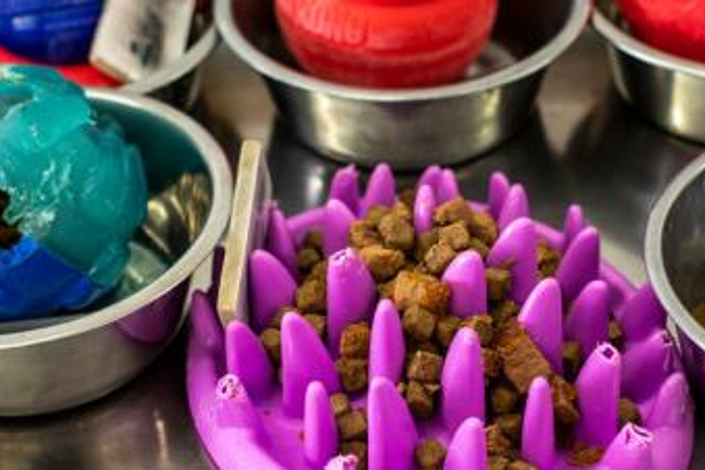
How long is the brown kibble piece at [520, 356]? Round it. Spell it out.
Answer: Three centimetres
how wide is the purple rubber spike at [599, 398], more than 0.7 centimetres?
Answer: Yep
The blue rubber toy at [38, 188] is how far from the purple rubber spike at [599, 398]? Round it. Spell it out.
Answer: Twenty-eight centimetres
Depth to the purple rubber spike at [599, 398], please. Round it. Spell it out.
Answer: Seventy-eight centimetres
